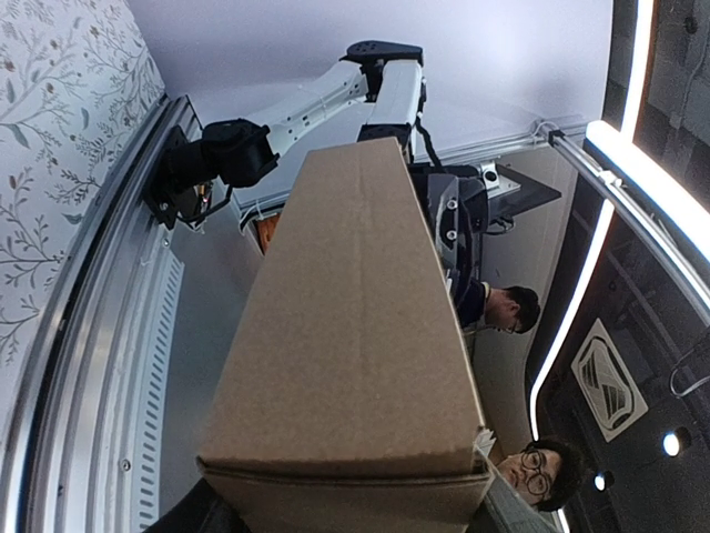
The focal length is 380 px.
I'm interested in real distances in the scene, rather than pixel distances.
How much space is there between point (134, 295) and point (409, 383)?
1.212 ft

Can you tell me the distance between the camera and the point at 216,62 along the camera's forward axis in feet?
1.875

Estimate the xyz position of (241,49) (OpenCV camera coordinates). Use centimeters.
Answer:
(-19.0, -36.5, 56.5)

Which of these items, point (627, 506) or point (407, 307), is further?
point (627, 506)

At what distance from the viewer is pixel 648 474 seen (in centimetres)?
227.3

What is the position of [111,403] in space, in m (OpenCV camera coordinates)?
(-0.205, 0.121, 0.263)

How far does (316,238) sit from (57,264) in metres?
0.265

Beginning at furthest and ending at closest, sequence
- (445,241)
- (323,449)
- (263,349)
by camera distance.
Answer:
(445,241), (263,349), (323,449)

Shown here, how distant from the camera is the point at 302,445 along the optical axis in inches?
2.25

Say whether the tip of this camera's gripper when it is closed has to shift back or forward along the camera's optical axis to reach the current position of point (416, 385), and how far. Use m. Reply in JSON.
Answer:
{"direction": "back", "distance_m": 0.028}

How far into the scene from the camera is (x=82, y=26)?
307 mm

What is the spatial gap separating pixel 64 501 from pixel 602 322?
4060 mm

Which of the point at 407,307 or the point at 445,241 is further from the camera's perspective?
the point at 445,241

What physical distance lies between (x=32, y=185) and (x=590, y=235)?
11.413 feet

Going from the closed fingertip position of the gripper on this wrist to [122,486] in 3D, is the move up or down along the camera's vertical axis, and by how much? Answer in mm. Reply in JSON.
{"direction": "down", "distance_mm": 132}

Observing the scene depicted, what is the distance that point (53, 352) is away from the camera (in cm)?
21.9

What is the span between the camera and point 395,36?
0.593 meters

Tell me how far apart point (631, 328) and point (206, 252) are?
11.691 feet

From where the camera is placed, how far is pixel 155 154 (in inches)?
17.75

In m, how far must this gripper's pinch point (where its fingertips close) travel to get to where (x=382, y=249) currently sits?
0.058

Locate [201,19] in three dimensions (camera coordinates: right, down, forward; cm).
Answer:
(-25.0, -40.2, 50.8)

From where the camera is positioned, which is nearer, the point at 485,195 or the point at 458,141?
the point at 485,195

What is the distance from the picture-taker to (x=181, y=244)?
48.6 centimetres

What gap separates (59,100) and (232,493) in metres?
0.389

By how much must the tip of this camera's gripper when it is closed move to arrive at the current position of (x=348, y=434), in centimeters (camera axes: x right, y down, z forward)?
(-0.1, -2.4, -3.4)

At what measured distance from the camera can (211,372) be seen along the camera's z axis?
0.468 m

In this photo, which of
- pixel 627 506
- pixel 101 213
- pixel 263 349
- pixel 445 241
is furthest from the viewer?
pixel 627 506
